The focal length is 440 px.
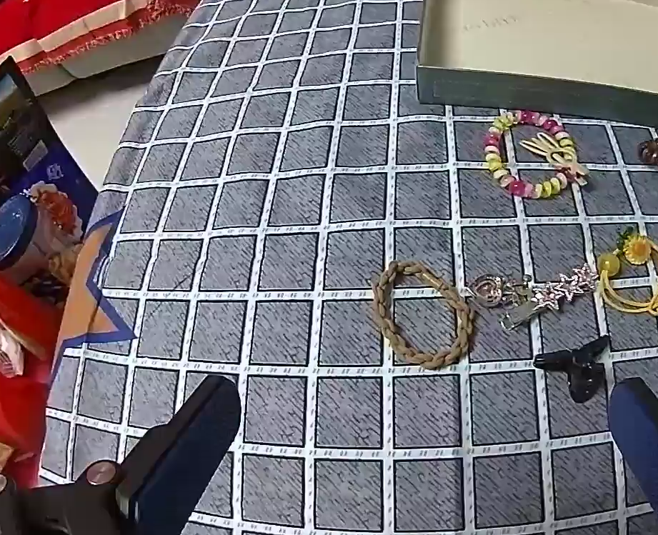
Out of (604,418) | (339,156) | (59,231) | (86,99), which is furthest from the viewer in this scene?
(86,99)

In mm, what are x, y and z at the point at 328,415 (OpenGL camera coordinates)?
(-2, -76, -219)

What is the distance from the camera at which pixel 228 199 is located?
291mm

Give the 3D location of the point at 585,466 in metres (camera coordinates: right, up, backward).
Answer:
(0.122, -0.102, -0.177)

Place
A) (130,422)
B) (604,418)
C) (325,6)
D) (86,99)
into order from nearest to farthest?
(604,418), (130,422), (325,6), (86,99)

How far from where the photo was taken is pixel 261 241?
0.891 ft

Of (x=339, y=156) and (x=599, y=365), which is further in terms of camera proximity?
(x=339, y=156)

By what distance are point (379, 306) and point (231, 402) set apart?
0.462 feet

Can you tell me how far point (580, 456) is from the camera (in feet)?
0.589

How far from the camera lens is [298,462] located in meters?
0.211

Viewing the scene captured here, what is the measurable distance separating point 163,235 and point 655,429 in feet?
0.954

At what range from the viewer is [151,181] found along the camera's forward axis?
31.5 cm

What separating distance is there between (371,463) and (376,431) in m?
0.017

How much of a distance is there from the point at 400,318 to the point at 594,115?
0.205m

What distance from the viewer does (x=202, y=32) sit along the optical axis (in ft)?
1.310

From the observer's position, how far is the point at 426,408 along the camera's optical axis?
0.688 feet

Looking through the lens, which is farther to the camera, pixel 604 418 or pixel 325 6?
pixel 325 6

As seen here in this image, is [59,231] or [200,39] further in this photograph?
[59,231]

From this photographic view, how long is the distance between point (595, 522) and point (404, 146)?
0.834ft

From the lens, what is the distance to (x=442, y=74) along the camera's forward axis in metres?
0.268

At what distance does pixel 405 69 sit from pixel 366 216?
0.140m

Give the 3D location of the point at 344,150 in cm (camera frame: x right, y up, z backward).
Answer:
(0.9, 7.9, -29.1)

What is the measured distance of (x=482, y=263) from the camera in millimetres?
236
